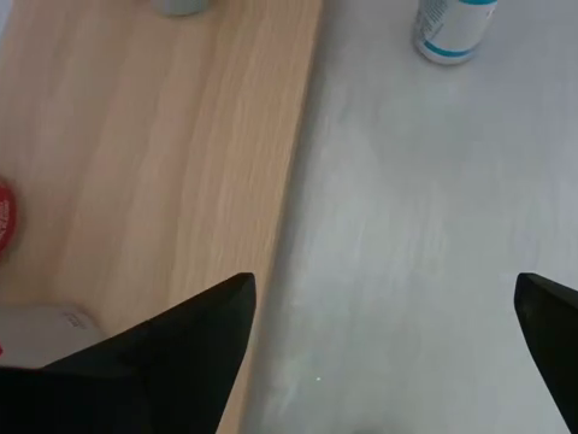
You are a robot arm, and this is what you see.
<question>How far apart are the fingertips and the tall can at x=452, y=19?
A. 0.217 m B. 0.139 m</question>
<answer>A. 0.217 m</answer>
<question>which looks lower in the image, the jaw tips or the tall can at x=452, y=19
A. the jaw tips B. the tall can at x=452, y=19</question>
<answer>A. the jaw tips</answer>
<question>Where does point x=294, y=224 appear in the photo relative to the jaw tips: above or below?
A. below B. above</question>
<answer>B. above</answer>
